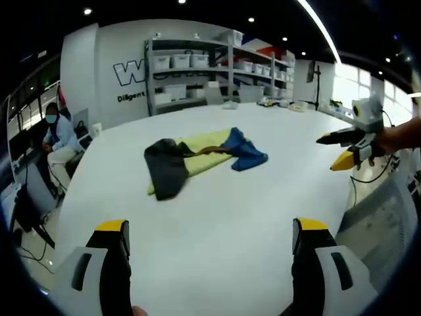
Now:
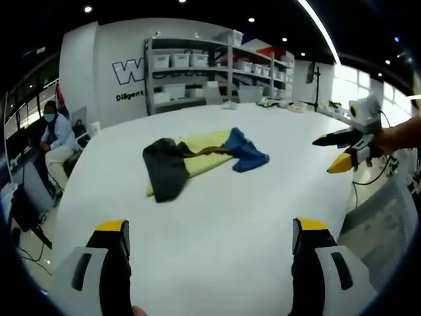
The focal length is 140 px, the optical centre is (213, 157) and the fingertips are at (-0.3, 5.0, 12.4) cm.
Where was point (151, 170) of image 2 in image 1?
[152, 170]
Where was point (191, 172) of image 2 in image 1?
[190, 171]
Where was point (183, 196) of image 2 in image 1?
[183, 195]
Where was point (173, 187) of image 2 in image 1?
[173, 186]
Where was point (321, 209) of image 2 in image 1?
[321, 209]
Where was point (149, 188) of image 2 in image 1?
[150, 187]
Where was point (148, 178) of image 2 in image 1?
[150, 177]
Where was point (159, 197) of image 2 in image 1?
[160, 196]
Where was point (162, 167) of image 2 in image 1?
[163, 167]
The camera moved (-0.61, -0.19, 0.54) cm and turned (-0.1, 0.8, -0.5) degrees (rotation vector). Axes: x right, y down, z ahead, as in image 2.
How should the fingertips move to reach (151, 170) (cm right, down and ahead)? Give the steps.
In image 1: (152, 170)
Lens distortion: small
Without the rotation = (152, 170) rotated by (0.1, -0.8, 0.5) degrees = (150, 169)
Shift in x = 150 - 151 = -1 px, too small to triangulate
Depth by eye ≈ 33.8 cm
Right of the camera ≈ -16.0 cm
Down from the camera ≈ 3.4 cm
Offset = (right, down, depth) - fingertips = (-16.0, 3.4, 33.8) - (-0.3, 5.0, 12.4) = (-15.7, -1.6, 21.4) cm
Would closing now pinch that exact spot? no
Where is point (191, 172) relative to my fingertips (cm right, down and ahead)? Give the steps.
In image 1: (190, 171)
Lens distortion: small
Without the rotation = (190, 171) rotated by (0.1, -0.8, 0.5) degrees = (188, 171)
Shift in x = 188 - 191 = -3 px, too small to triangulate
Depth by eye ≈ 33.8 cm
Right of the camera ≈ -5.4 cm
Down from the camera ≈ 3.5 cm
Offset = (right, down, depth) - fingertips = (-5.4, 3.5, 33.8) - (-0.3, 5.0, 12.4) = (-5.1, -1.5, 21.4) cm
Would closing now pinch that exact spot? no
